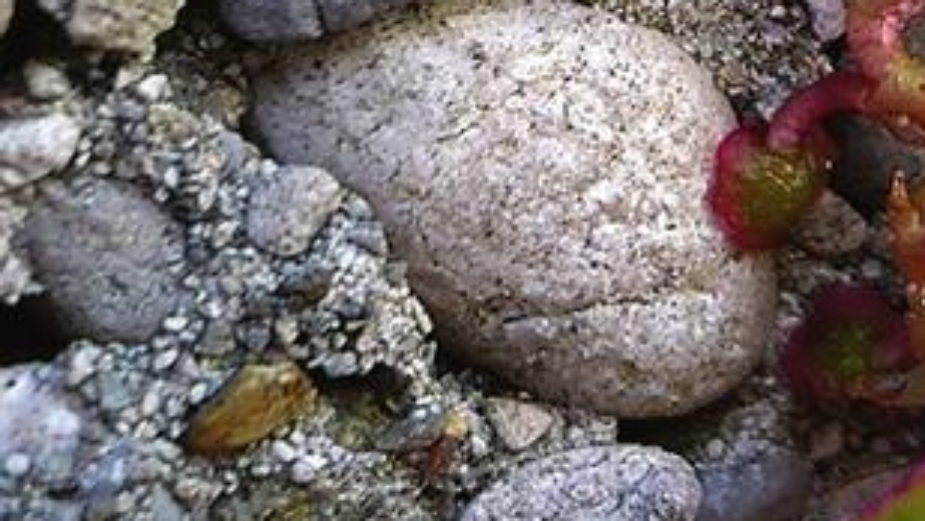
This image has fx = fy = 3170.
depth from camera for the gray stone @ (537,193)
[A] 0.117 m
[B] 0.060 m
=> [A] 0.117 m
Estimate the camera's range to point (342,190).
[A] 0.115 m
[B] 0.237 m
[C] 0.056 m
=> [A] 0.115 m
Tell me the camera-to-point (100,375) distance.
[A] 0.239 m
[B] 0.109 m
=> [B] 0.109 m
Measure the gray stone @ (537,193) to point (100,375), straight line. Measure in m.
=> 0.017 m
